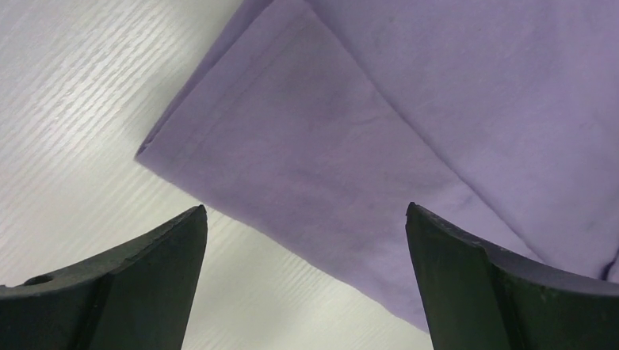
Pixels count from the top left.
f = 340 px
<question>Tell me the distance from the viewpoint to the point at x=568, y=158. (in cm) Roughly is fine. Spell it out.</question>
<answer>twenty-six centimetres</answer>
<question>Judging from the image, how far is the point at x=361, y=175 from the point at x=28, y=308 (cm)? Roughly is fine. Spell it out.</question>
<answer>eighteen centimetres</answer>
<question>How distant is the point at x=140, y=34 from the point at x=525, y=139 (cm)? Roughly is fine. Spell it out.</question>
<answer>twenty-five centimetres</answer>
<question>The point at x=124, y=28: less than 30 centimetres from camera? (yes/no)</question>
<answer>yes</answer>
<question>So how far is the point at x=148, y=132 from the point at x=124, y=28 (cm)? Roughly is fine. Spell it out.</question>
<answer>five centimetres</answer>
